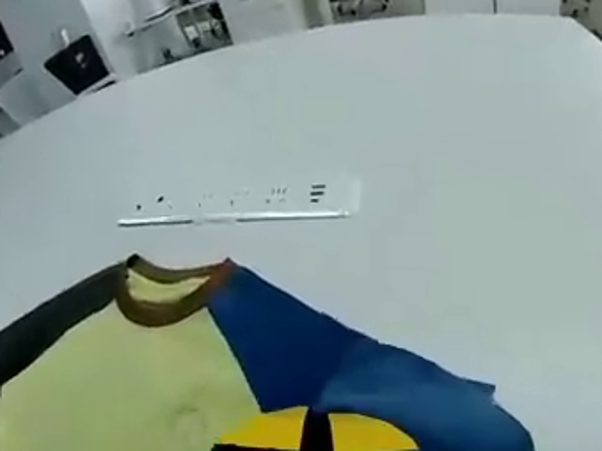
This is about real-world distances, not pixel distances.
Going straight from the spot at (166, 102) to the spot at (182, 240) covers 443 mm.
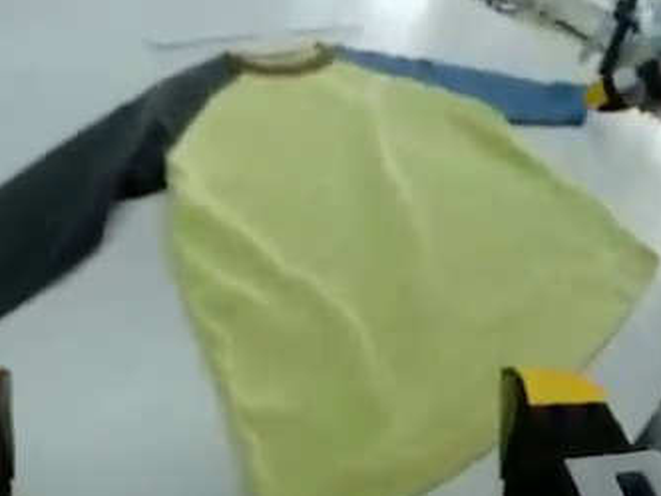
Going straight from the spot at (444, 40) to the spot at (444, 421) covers 556 mm.
